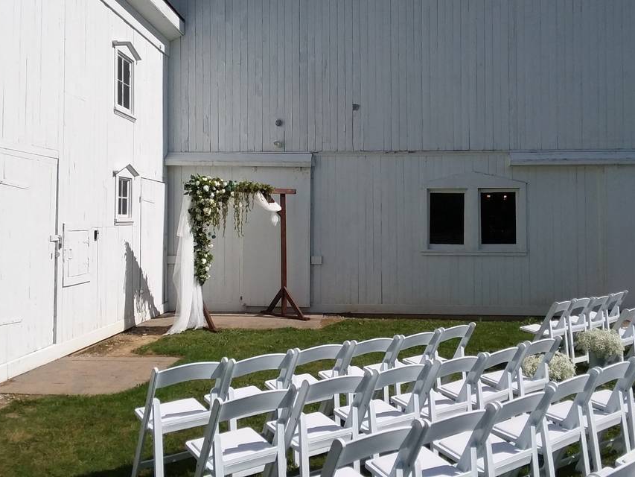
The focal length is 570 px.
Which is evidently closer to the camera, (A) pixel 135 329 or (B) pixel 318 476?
(B) pixel 318 476

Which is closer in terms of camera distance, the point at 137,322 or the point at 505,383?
the point at 505,383

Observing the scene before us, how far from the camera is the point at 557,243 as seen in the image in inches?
436

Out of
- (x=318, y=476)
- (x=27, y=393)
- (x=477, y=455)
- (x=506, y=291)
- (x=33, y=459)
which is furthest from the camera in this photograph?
(x=506, y=291)

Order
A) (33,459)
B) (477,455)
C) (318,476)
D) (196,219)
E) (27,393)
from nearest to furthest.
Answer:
(477,455) → (318,476) → (33,459) → (27,393) → (196,219)

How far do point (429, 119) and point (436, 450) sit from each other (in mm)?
8698

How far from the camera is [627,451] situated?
3.61 meters

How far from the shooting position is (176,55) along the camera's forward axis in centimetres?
1149

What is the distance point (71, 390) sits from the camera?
6.04m

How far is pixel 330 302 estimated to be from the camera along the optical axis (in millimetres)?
11334

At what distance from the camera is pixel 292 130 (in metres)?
11.4

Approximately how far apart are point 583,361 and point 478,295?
4.61 m

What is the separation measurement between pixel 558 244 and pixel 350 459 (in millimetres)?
9865

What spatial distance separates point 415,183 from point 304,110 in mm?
2613

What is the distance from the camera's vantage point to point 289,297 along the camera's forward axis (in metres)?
10.6

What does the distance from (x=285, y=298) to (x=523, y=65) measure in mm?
6414

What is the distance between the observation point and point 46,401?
563cm

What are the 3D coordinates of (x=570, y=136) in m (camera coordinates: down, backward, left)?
(-1.98, -11.05, -4.89)

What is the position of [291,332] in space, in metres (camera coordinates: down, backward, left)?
(1.50, -9.15, 0.42)

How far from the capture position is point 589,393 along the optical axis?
334 cm

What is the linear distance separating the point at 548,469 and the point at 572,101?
952 centimetres

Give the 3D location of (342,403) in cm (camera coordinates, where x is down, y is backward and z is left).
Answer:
(152, -527, -23)

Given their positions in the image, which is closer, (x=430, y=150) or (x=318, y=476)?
(x=318, y=476)
